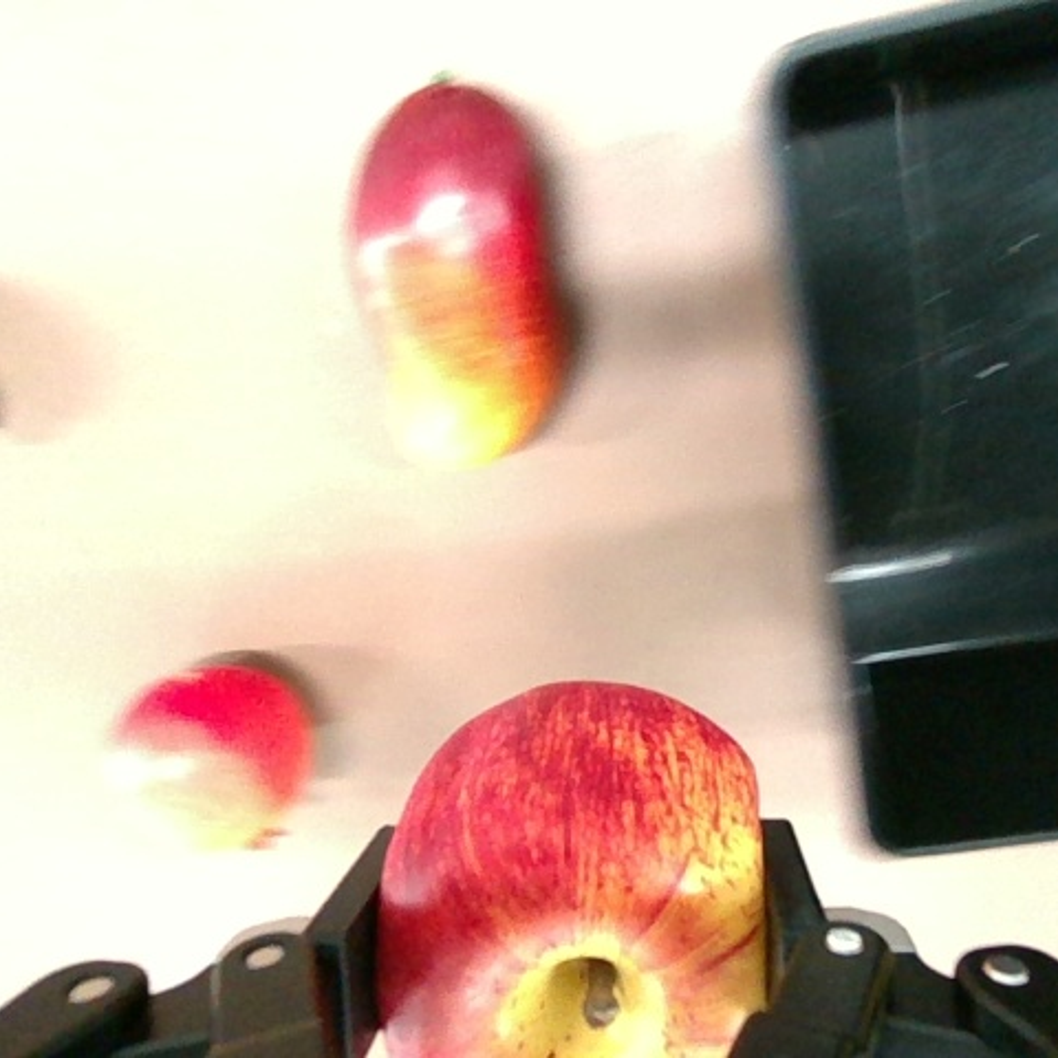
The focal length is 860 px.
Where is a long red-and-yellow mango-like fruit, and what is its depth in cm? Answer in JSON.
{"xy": [457, 276], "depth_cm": 25.0}
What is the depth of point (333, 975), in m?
0.119
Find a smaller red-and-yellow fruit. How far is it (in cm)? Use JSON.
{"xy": [212, 750], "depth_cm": 33.5}
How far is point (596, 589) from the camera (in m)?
0.357
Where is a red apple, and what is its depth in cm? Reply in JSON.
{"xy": [569, 816], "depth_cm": 12.6}
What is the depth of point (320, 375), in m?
0.323
